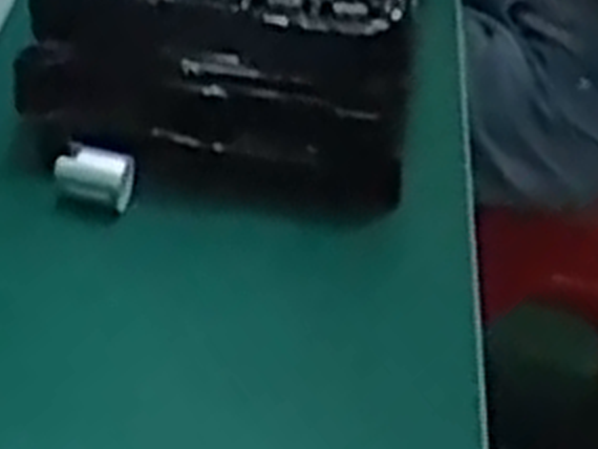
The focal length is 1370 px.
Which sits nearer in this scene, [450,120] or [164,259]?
[164,259]

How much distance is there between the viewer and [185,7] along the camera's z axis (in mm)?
747

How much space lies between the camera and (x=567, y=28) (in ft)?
4.00

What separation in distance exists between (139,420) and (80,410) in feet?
0.11

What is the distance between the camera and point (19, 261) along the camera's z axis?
73.9 centimetres

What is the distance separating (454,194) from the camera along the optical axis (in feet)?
2.55

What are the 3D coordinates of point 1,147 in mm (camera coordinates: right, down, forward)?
(-162, -41, 733)

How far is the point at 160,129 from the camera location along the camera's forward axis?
0.74 meters

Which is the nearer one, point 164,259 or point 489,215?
point 164,259

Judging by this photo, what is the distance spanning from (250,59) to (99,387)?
7.78 inches

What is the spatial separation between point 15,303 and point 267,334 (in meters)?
0.14

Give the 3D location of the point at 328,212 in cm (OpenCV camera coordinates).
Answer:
(1.6, -0.6, 75.1)

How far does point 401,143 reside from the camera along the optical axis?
29.61 inches

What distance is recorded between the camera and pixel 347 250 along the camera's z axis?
2.373ft

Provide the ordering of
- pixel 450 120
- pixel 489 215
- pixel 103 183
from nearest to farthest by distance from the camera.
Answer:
pixel 103 183 → pixel 450 120 → pixel 489 215

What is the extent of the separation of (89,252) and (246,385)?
110mm

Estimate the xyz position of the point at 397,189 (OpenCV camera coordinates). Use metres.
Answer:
(0.053, -0.019, 0.749)

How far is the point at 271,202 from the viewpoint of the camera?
0.75m

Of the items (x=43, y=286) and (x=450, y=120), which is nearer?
(x=43, y=286)

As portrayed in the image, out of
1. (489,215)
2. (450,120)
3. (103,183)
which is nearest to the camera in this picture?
(103,183)

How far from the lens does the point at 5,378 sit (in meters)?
0.74

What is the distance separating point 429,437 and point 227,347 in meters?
0.12

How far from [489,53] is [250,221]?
55.4 cm
